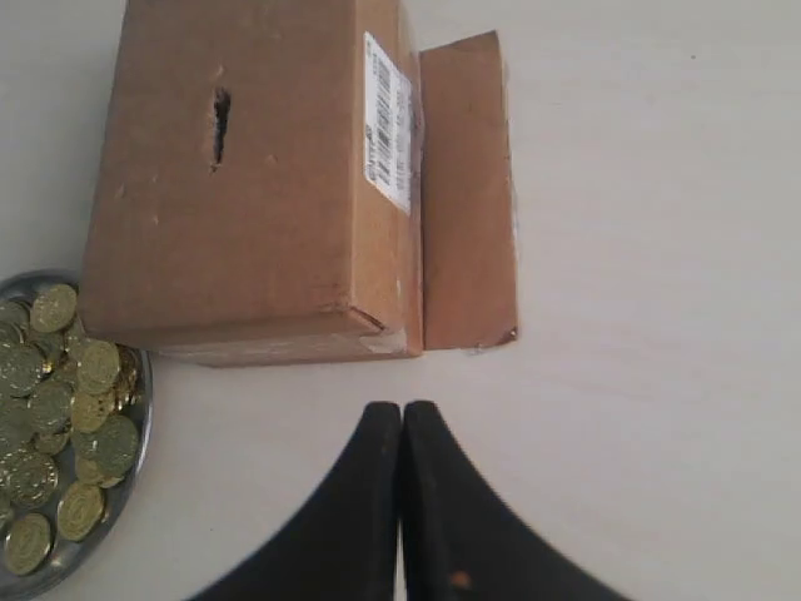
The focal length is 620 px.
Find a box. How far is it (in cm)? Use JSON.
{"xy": [257, 231], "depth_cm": 25.9}
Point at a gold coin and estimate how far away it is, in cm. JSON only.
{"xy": [81, 506], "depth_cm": 35.9}
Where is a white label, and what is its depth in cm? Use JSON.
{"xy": [388, 88], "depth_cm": 29.8}
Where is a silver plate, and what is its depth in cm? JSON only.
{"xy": [68, 556], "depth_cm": 35.5}
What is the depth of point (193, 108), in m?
0.292
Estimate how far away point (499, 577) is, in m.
0.064
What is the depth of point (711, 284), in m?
0.299
